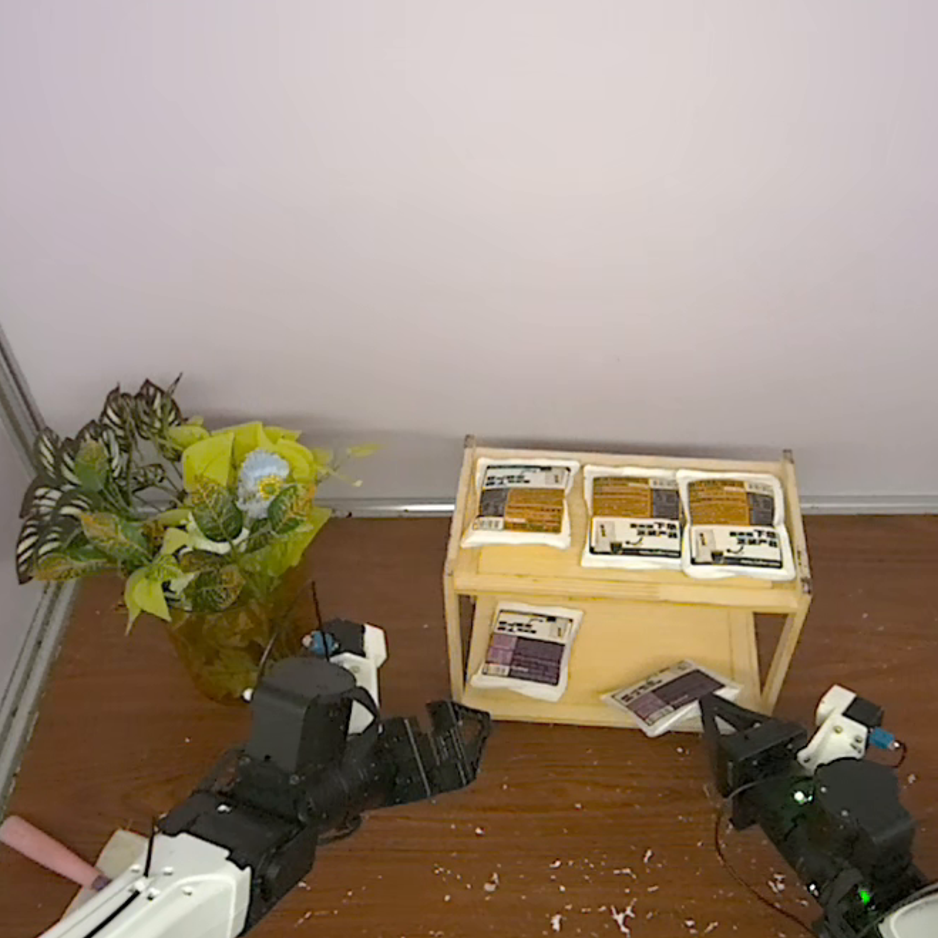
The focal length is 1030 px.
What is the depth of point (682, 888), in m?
0.94
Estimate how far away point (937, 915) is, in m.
0.65
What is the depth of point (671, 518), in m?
0.92
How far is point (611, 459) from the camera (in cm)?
98.4
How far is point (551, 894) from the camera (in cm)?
93.3
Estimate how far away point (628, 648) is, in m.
1.08
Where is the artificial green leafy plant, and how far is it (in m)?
(138, 493), 1.025 m
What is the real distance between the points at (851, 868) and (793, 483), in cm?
37.1
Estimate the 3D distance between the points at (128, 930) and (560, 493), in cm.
54.0
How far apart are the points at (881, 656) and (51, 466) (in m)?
0.86
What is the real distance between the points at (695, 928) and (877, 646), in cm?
39.5
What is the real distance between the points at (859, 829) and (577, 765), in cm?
36.7
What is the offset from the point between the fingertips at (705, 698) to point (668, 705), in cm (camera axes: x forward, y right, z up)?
2.0, -2.9, -0.8
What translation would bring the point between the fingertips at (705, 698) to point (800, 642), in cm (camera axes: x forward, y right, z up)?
-0.3, 8.3, 4.9
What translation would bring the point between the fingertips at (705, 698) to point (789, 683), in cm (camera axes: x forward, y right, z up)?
4.3, 8.6, 0.9
